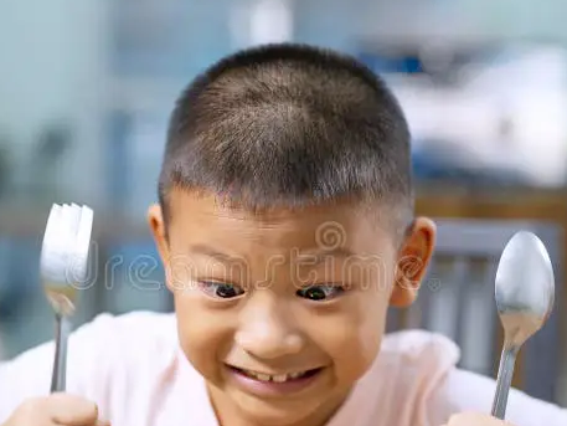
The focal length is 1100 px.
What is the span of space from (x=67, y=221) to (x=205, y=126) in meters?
0.17

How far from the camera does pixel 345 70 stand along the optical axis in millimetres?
1006

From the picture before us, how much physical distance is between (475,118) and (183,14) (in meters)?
1.15

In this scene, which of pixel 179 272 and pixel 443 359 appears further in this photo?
pixel 443 359

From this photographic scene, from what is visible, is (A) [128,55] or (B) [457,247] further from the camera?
(A) [128,55]

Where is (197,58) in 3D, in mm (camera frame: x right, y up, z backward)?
(-318, 571, -4115)

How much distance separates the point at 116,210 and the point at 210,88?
3.05 meters

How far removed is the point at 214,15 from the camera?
4092mm

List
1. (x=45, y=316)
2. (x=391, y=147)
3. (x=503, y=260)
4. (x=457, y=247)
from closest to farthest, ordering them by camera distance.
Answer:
(x=503, y=260) → (x=391, y=147) → (x=457, y=247) → (x=45, y=316)

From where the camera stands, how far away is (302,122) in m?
0.92

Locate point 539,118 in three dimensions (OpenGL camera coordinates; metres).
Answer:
(0.88, 0.32, -3.84)

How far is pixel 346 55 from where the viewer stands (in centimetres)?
108

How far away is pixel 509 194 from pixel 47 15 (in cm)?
180

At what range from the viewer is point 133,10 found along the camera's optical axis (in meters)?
4.08

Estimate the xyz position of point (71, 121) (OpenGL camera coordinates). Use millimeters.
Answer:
(-777, 336, -4039)

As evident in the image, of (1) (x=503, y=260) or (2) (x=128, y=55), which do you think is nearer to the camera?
(1) (x=503, y=260)

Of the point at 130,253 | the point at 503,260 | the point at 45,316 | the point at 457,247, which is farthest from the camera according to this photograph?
the point at 45,316

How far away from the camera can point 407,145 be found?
1.02 m

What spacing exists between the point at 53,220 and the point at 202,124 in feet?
0.58

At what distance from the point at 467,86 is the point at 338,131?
2992 millimetres

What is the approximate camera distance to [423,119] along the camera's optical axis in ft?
12.3

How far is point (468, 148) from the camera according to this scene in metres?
3.77

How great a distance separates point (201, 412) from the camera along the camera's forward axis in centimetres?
106
